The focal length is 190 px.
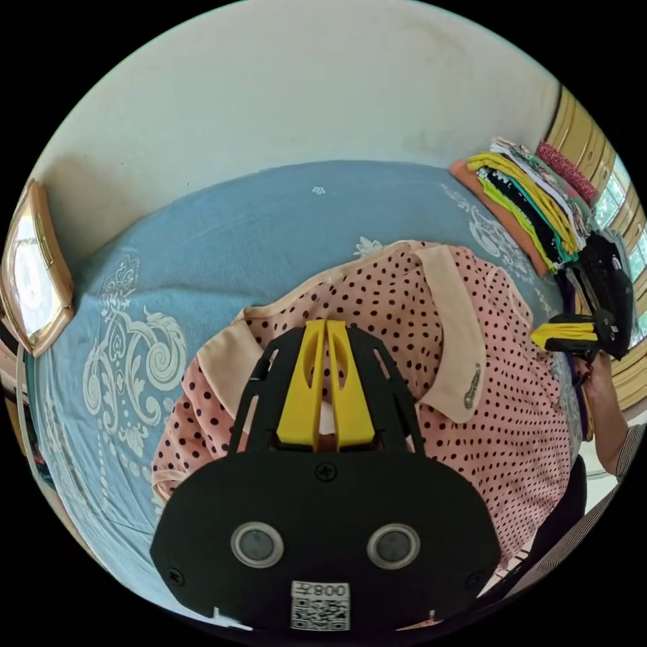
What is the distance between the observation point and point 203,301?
0.704ft

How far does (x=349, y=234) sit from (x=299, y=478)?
30.1 cm

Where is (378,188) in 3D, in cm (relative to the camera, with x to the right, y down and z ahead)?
(11.5, -30.7, 33.6)

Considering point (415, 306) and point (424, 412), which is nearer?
point (424, 412)

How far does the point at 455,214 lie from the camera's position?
351mm

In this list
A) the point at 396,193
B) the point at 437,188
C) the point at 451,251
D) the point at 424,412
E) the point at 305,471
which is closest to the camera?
the point at 305,471

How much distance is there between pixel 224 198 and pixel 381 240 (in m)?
0.31

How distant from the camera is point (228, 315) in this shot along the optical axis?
211 millimetres

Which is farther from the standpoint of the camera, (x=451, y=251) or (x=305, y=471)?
(x=451, y=251)

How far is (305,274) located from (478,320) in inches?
10.52

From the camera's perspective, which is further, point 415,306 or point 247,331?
point 415,306

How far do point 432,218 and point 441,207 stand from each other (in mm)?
82

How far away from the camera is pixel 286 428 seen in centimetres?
6.4

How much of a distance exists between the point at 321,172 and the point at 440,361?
436 mm

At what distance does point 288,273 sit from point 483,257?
405mm

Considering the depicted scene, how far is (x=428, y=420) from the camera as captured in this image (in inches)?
7.16

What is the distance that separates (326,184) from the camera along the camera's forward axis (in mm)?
320

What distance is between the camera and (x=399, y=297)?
23.0cm

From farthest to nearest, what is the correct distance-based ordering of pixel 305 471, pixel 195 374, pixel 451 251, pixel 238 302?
pixel 451 251 → pixel 238 302 → pixel 195 374 → pixel 305 471

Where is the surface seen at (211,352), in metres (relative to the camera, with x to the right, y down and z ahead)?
(-0.112, 0.022, 0.167)

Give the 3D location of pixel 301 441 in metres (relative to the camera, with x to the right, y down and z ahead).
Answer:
(-0.009, 0.040, 0.061)

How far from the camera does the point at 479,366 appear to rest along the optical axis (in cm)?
21.0

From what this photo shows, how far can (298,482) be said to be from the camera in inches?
1.74
